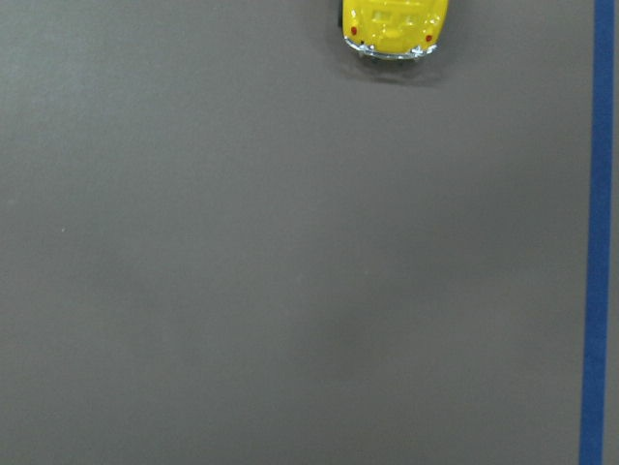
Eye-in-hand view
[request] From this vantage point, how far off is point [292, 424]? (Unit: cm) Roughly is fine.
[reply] 19
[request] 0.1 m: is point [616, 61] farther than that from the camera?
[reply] yes
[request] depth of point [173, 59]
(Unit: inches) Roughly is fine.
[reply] 9
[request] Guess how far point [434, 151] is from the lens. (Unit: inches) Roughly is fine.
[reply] 8
